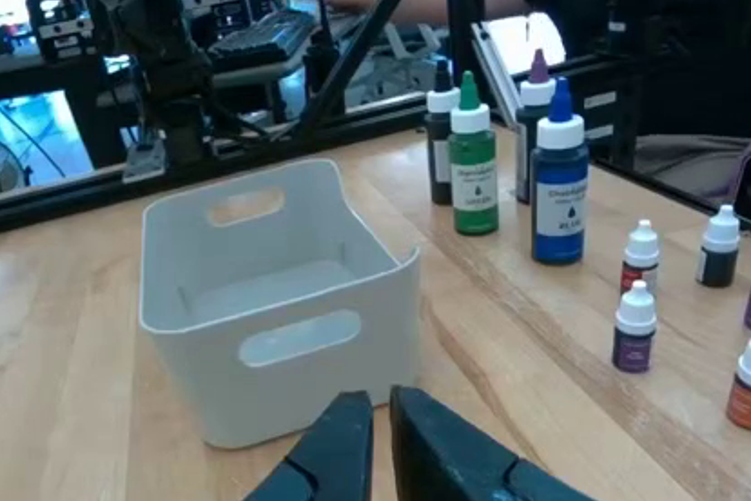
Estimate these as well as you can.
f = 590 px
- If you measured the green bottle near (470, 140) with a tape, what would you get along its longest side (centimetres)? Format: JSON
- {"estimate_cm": 12.0}
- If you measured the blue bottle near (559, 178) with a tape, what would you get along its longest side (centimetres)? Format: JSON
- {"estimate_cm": 12.0}
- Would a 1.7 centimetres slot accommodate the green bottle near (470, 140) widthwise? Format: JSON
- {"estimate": false}
